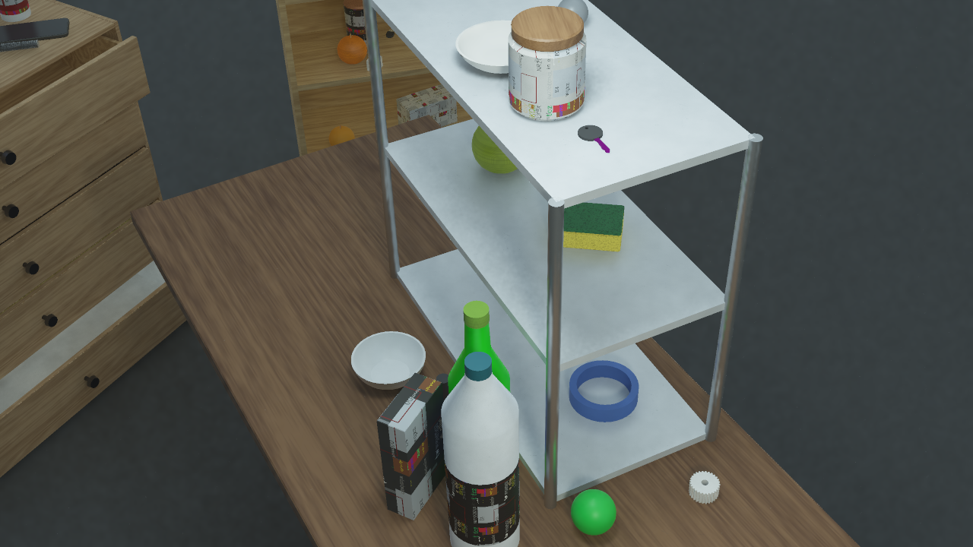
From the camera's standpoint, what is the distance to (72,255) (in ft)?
8.047

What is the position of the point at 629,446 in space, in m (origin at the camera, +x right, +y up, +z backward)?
(0.191, -0.232, -1.571)

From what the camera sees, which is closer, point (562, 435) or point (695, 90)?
point (695, 90)

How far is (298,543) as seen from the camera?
2.254 meters

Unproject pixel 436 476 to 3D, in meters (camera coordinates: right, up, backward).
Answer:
(-0.065, -0.265, -1.527)

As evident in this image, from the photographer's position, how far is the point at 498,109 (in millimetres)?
1333

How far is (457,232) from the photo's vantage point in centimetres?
154.8

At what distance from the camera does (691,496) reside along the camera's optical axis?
4.972ft

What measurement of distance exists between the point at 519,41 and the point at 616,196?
15.52 inches

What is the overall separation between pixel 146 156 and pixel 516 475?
4.874 feet

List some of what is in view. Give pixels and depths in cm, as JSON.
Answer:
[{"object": "gear", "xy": [704, 487], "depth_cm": 150.5}, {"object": "bottle", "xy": [481, 458], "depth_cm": 131.4}]

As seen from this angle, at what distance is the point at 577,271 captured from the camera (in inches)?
58.30

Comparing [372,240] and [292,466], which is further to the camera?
[372,240]

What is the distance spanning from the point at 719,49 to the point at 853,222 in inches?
35.67

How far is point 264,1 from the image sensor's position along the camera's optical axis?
395.4 cm

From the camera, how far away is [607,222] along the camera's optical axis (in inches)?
59.11

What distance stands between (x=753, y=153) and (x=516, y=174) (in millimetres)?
441

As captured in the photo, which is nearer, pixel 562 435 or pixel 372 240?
pixel 562 435
